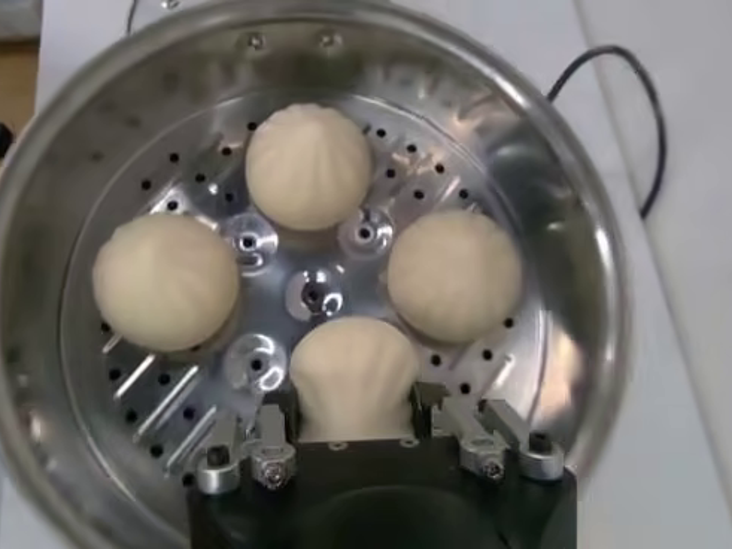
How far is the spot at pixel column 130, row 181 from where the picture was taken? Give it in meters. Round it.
About 0.29 m
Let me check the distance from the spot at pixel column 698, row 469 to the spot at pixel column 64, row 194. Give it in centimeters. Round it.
About 50 cm
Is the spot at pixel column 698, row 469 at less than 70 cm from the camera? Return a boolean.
True
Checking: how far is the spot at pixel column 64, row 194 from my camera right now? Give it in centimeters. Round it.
About 25 cm
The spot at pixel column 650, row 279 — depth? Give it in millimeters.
About 460 mm
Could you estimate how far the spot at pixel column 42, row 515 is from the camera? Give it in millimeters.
About 167 mm
